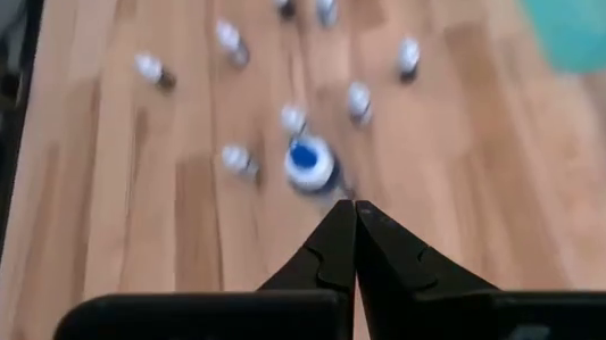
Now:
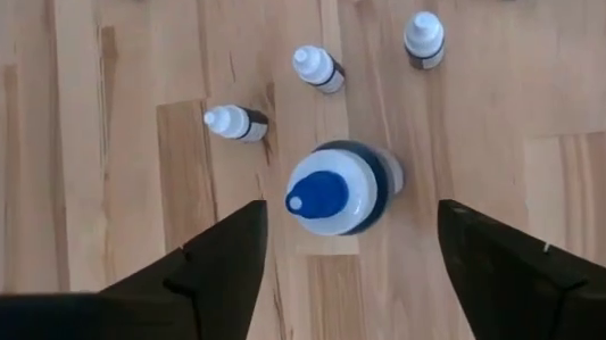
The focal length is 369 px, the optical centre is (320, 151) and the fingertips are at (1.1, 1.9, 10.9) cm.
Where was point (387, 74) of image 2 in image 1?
[337, 131]
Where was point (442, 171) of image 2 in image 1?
[378, 187]
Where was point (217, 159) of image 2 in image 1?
[221, 196]
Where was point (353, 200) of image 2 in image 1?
[319, 163]
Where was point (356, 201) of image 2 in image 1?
[321, 164]
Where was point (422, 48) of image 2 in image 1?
[358, 109]
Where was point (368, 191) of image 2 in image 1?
[328, 163]
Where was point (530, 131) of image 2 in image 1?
[426, 158]
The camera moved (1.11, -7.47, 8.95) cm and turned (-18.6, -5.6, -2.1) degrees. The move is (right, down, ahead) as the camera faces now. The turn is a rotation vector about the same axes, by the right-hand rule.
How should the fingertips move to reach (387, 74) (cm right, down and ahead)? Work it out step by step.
Same point in image 1: (337, 131)
Lens distortion: small
With the camera's turn undone = (337, 131) rotated by (18.6, 5.6, 2.1) degrees = (380, 5)
Parallax in y = 5 - 74 = -69 px
Pixels from centre = 5 - 151 = -146 px
Depth = (focal length × move down - pixels from centre × move ahead) / parallax = (369 × (-7.47) - (-146) × 8.95) / (-69) = (-2756.43 - (-1306.7)) / (-69) = -1449.73 / (-69) = 21.0 cm
Right of the camera = (x - centre x) × depth / focal length = (387 - 320) × 21.0 / 369 = 3.8 cm
Down from the camera = (y - centre y) × depth / focal length = (74 - 151) × 21.0 / 369 = -4.4 cm
Offset = (right, down, depth) - fingertips = (3.8, -4.4, 21.0) - (1.1, 1.9, 10.9) = (2.7, -6.3, 10.1) cm
Is that point where the fingertips would close? no
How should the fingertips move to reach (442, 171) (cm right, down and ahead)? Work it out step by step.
Same point in image 1: (378, 187)
Lens distortion: small
With the camera's turn undone = (378, 187) rotated by (18.6, 5.6, 2.1) degrees = (418, 68)
Parallax in y = 68 - 171 = -103 px
Pixels from centre = 68 - 151 = -83 px
Depth = (focal length × move down - pixels from centre × move ahead) / parallax = (369 × (-7.47) - (-83) × 8.95) / (-103) = (-2756.43 - (-742.85)) / (-103) = -2013.58 / (-103) = 19.5 cm
Right of the camera = (x - centre x) × depth / focal length = (442 - 320) × 19.5 / 369 = 6.4 cm
Down from the camera = (y - centre y) × depth / focal length = (171 - 151) × 19.5 / 369 = 1.1 cm
Offset = (right, down, depth) - fingertips = (6.4, 1.1, 19.5) - (1.1, 1.9, 10.9) = (5.3, -0.8, 8.6) cm
Is that point where the fingertips would close? no
